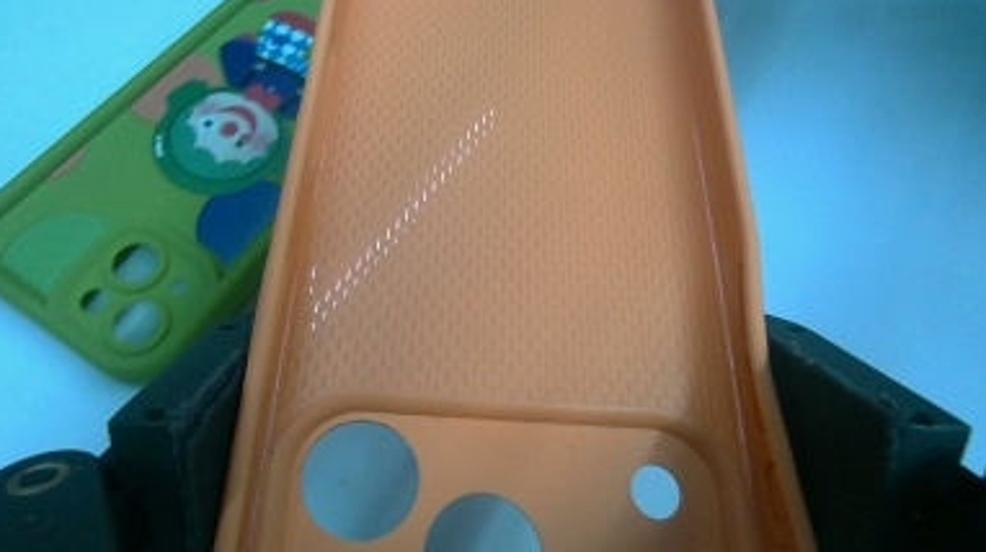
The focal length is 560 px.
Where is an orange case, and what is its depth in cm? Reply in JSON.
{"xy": [509, 310], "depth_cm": 9.0}
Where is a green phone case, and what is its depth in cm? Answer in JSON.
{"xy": [120, 238], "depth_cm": 16.0}
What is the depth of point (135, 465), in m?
0.062
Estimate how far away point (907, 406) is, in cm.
6.1
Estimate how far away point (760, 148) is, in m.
0.205
